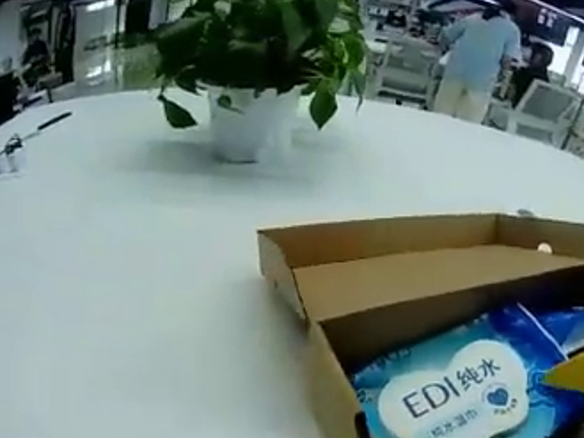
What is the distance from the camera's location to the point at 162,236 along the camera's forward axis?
0.429 meters

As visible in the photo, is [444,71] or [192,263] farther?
[444,71]

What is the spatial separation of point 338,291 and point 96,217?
14.89 inches

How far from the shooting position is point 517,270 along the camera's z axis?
10.45 inches

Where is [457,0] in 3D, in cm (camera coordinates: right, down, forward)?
(220.3, -362.5, 483.8)

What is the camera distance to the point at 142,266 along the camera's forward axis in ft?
1.255

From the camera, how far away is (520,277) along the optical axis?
0.244m

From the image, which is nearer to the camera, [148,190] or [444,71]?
[148,190]

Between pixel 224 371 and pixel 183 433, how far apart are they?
0.062 metres

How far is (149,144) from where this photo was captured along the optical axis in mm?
682

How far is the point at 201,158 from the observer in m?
0.620

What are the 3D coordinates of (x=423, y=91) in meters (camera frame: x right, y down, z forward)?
(0.979, -1.073, 2.796)

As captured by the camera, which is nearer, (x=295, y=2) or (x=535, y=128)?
(x=295, y=2)

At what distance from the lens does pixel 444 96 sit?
229.0cm

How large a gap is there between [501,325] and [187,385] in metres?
0.248

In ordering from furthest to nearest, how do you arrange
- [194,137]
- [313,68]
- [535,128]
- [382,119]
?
[535,128], [382,119], [194,137], [313,68]

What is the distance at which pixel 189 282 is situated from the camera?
1.189 ft

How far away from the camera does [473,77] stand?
6.786ft

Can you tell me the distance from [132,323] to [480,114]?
7.963ft

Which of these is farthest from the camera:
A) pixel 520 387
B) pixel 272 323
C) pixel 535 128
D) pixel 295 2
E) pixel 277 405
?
pixel 535 128

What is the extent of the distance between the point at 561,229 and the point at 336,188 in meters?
0.311

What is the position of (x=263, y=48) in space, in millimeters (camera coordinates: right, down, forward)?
(-51, -219, 452)

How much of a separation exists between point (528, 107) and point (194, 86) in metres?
2.432
